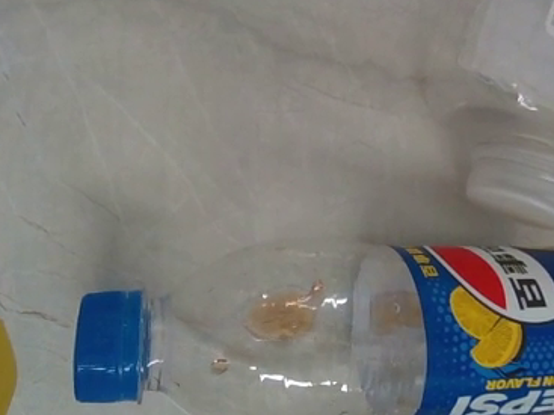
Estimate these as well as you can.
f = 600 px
| fingertip distance (the blue cap) | 8.7 cm |
| the Pepsi bottle at <495, 343> sideways distance from gripper | 5.6 cm to the right |
